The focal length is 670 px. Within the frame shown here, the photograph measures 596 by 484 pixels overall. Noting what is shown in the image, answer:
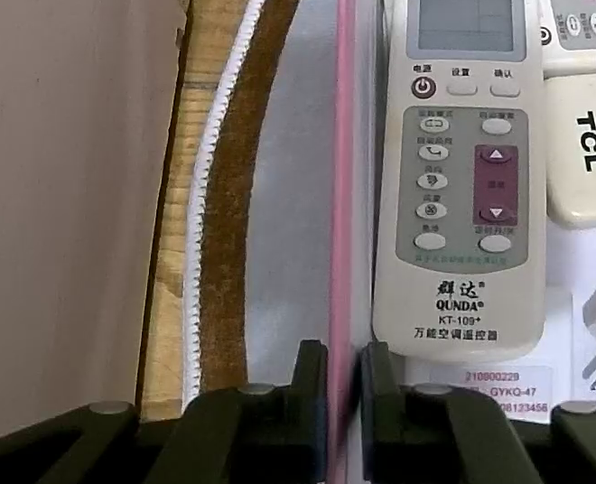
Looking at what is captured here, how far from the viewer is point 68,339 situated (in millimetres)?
203

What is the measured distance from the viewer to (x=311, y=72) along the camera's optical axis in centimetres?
25.9

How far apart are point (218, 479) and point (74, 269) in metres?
0.145

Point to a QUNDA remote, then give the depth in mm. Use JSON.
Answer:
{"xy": [457, 161], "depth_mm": 205}

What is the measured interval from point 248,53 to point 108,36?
0.070 metres

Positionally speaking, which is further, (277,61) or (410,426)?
(277,61)

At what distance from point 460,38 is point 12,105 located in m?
0.142

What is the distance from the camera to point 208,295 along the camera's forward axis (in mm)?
250

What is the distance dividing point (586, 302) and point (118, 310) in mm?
163

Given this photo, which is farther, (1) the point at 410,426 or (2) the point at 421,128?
(2) the point at 421,128

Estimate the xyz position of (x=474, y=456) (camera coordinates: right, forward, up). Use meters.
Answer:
(0.021, 0.078, -0.026)

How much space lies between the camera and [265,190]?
25.4 centimetres

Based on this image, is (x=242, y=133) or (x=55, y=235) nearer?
(x=55, y=235)

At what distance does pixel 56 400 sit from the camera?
0.196 m

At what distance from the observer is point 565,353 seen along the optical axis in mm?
203

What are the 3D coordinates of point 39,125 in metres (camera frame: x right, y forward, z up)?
(-0.074, 0.181, 0.032)

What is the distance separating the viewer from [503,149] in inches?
7.94

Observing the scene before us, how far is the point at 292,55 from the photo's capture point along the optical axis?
0.866 ft

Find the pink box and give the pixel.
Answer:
(341, 97)
